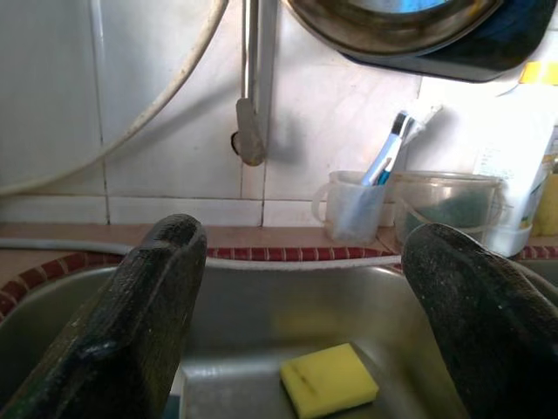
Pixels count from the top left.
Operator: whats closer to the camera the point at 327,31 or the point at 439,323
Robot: point at 439,323
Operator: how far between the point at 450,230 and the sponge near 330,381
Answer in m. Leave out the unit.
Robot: 0.356
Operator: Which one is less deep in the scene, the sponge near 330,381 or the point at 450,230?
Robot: point at 450,230
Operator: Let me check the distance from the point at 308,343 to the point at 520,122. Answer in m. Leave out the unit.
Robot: 0.356
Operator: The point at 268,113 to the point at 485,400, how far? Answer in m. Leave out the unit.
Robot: 0.384
